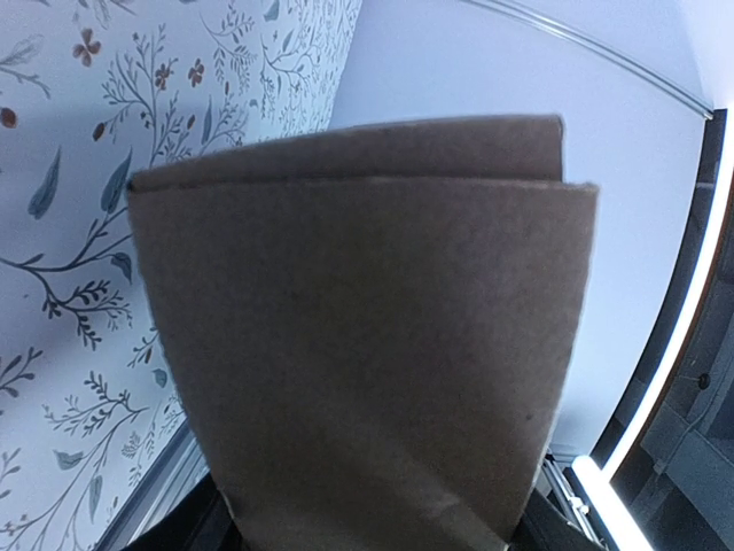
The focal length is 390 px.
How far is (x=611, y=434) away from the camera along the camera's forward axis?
7.389ft

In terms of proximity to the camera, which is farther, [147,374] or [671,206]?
[671,206]

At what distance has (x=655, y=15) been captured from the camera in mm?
571

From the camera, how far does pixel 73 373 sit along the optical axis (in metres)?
0.143

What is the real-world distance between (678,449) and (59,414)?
287.2 centimetres

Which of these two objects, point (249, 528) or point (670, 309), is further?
point (670, 309)

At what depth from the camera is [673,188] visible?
2.515 ft

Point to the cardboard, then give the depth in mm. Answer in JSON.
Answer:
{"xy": [367, 321], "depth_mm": 49}

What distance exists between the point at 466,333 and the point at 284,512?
0.050 metres

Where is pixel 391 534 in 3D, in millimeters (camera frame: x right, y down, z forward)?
(6, 52, 65)

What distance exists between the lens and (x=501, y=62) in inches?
28.59

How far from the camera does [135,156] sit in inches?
6.30

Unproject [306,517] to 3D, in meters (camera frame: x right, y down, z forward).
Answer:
(-0.011, 0.047, 0.064)

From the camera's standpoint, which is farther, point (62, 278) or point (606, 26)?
point (606, 26)

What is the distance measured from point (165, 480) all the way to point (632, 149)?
1.055 meters

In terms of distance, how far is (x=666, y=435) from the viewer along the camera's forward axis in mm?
1834

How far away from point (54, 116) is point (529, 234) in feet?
0.483

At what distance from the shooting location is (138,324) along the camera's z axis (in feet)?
0.661
